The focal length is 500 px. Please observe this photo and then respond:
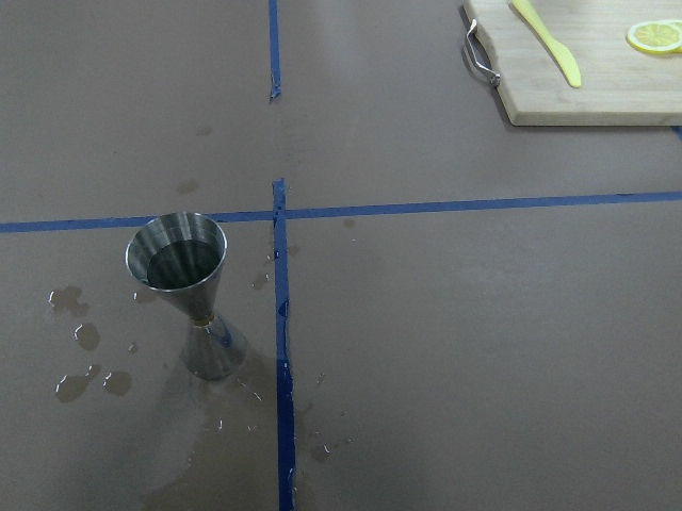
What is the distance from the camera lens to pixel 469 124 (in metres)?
0.487

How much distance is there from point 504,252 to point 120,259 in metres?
0.298

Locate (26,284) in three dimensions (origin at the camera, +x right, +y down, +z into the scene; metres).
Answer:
(-0.230, 0.019, 0.360)

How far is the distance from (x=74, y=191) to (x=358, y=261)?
246 mm

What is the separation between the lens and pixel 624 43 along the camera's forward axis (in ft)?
1.818

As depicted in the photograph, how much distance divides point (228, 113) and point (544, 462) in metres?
0.396

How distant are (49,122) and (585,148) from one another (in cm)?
50.7

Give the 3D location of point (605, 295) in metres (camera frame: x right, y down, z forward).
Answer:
(0.200, 0.028, 0.375)

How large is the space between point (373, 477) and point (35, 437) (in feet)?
0.673

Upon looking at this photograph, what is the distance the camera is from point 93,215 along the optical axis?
40.0 centimetres

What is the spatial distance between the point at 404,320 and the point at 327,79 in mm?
291

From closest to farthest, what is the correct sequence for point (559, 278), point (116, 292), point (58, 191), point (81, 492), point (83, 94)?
point (81, 492) < point (116, 292) < point (559, 278) < point (58, 191) < point (83, 94)

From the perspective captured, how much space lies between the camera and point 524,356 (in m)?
0.343

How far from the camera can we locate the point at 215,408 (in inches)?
12.34

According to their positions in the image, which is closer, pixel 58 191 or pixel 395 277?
pixel 395 277

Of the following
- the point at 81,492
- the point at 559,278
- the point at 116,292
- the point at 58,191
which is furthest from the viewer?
the point at 58,191

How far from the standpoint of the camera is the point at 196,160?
0.442m

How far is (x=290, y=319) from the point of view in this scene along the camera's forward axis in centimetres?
35.2

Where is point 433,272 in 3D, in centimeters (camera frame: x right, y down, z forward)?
(7.0, 1.1, 38.1)

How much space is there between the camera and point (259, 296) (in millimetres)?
362

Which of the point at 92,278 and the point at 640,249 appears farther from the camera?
the point at 640,249

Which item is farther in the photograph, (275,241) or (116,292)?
(275,241)

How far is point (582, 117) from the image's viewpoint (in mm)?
481
